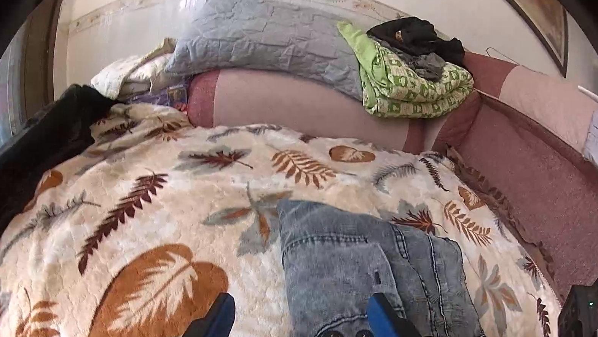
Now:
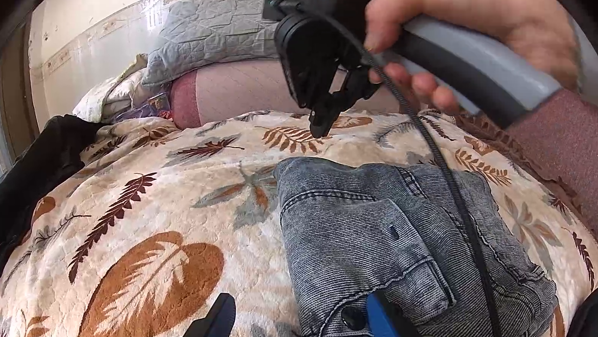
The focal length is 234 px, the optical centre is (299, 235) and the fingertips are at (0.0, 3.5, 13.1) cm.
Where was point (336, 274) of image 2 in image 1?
[323, 306]
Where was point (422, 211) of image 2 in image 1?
[403, 270]
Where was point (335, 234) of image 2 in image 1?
[328, 273]
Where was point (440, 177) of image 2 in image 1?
[424, 242]
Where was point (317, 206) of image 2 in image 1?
[315, 249]
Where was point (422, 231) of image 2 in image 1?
[400, 287]
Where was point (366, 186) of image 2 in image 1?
[360, 230]
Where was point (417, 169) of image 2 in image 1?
[407, 231]
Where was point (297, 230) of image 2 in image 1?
[298, 270]
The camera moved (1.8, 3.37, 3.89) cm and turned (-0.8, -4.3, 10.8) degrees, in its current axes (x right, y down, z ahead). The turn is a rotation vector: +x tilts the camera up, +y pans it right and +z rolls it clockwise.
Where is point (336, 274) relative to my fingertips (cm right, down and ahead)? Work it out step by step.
In image 1: (323, 306)
Lens distortion: too large to triangulate
Depth ≈ 12.9 cm
Right of the camera = (x − centre x) × depth / focal length = (336 − 299) × 12.9 / 234 = 2.0 cm
Down from the camera = (y − centre y) × depth / focal length = (274 − 235) × 12.9 / 234 = 2.1 cm
From the fingertips = (right, down, depth) − fingertips = (2.0, 2.1, 12.9) − (0.0, 3.5, 13.1) = (2.0, -1.4, -0.2) cm
Between the fingers? maybe
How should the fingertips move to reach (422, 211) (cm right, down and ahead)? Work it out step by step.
In image 1: (403, 270)
Lens distortion: too large to triangulate
Depth ≈ 15.8 cm
Right of the camera ≈ 9.2 cm
Down from the camera ≈ -1.8 cm
From the fingertips = (right, down, depth) − fingertips = (9.2, -1.8, 15.8) − (0.0, 3.5, 13.1) = (9.2, -5.3, 2.7) cm
Between the fingers? no
